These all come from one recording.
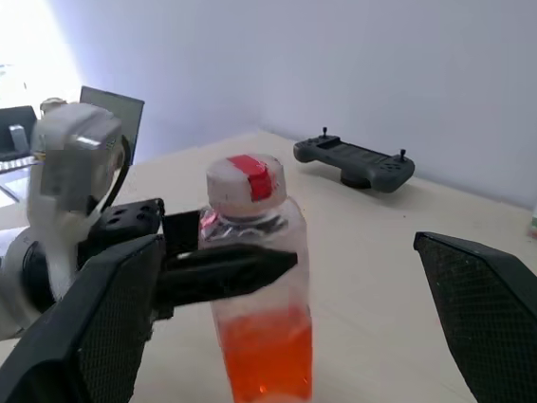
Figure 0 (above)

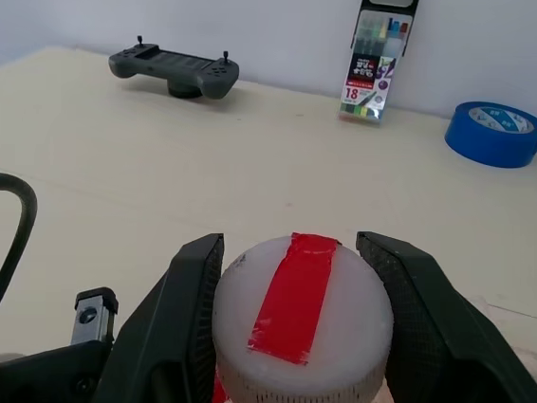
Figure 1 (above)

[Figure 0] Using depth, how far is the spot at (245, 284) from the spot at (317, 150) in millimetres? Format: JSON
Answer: {"result_mm": 519}
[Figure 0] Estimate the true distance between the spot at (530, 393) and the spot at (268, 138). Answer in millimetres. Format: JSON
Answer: {"result_mm": 836}
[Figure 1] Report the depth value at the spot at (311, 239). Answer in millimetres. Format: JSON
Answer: {"result_mm": 87}
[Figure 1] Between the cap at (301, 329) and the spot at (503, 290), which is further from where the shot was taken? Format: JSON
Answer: {"result": "spot at (503, 290)"}
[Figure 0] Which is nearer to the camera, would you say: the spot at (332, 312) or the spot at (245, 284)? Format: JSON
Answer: {"result": "spot at (245, 284)"}
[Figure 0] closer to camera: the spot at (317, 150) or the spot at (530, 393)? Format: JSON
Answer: {"result": "spot at (530, 393)"}
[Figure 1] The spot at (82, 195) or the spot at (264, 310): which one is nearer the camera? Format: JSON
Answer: {"result": "spot at (264, 310)"}
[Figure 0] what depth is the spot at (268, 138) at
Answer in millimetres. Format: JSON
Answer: {"result_mm": 878}
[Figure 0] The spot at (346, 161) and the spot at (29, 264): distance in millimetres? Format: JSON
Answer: {"result_mm": 517}
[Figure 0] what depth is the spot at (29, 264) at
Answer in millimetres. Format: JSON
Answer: {"result_mm": 189}
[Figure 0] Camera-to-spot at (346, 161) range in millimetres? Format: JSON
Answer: {"result_mm": 628}
